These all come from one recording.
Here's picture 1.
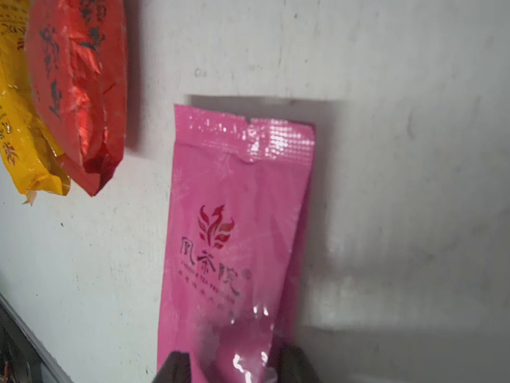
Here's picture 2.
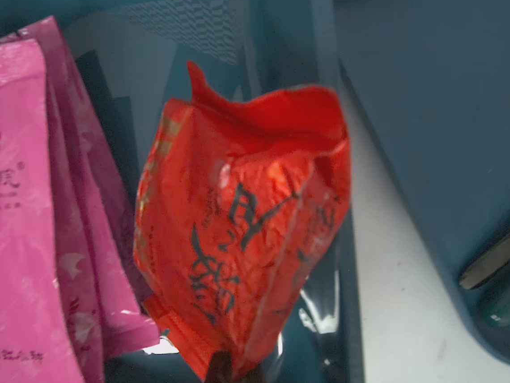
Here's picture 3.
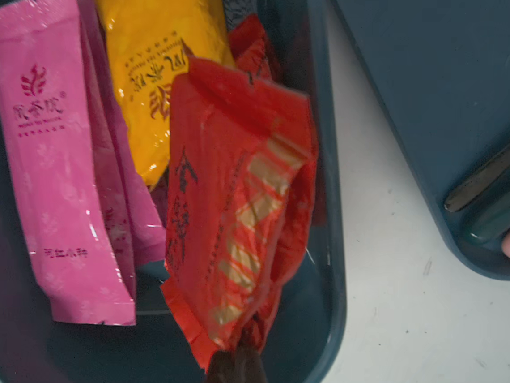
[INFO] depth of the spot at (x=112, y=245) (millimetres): 141
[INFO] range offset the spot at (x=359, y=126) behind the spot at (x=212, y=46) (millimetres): 74
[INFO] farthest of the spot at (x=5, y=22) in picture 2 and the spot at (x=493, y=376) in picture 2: spot at (x=493, y=376) in picture 2
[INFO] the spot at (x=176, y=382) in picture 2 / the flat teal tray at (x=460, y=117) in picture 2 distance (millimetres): 193
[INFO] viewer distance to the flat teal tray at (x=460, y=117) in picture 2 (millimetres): 169
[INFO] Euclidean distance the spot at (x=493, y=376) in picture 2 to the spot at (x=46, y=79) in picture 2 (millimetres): 252
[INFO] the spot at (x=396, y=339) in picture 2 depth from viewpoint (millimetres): 176
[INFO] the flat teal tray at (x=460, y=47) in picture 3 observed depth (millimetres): 179
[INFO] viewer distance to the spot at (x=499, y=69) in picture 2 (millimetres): 169
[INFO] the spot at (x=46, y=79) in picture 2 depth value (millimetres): 102
